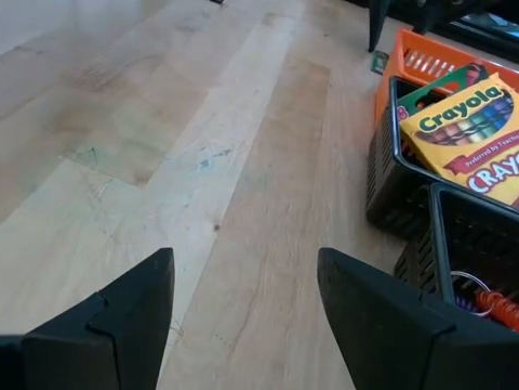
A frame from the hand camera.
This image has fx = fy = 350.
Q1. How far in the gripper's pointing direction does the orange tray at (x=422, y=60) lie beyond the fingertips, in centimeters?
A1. 24.3 centimeters.

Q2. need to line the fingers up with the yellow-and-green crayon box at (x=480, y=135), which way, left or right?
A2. Right.

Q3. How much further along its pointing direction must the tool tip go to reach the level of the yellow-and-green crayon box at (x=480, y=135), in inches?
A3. 4.3 inches.

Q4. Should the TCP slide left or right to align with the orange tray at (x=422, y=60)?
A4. Right.

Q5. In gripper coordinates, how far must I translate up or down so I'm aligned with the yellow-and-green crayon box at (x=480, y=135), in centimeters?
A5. Up: 2.0 centimeters.

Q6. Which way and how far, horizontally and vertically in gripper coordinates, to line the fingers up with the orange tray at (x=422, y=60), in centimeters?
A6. Right: 17.9 centimeters; up: 6.6 centimeters.

